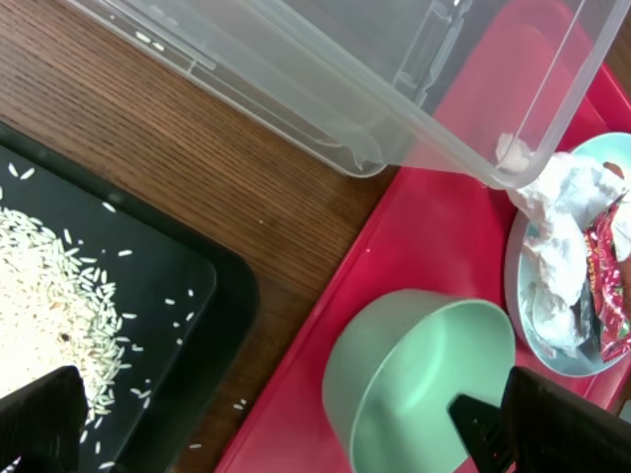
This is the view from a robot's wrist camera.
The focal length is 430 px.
What's the z-distance of the white tissue located at x=556, y=236 from the camera, in inches? Just the number. 10.2
What's the z-distance of the red wrapper located at x=609, y=262 from the camera, in inches? Just the number. 12.5
What's the z-distance of pixel x=440, y=317 from the camera, in inches? Just the number. 10.6
What's the z-distance of pixel x=613, y=186 from the camera, in inches? Just the number. 11.9
